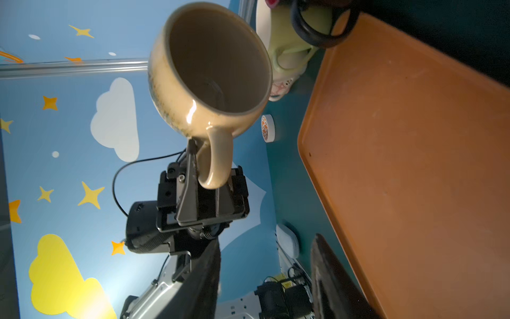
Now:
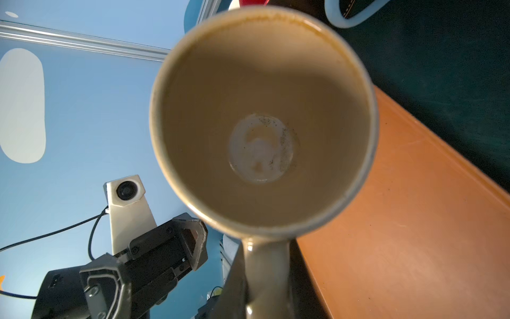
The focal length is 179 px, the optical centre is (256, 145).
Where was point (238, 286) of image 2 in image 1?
on the gripper
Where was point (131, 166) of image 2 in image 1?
hidden
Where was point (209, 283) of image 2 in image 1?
[267, 270]
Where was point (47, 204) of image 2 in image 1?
[144, 192]
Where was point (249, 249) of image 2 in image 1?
moved
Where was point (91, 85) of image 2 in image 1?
hidden
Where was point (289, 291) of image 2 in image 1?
on the gripper
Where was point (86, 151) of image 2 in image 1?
[164, 151]
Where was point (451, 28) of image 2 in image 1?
out of view
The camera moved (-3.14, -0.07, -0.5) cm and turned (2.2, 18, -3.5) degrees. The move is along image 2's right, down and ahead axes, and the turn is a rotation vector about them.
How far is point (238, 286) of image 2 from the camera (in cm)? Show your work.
Same point in image 1: it moves with the camera, so can't triangulate
Depth by eye ≈ 6.0 cm
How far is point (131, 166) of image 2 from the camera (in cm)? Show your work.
Same point in image 1: hidden, so can't triangulate
Depth by eye ≈ 63.6 cm
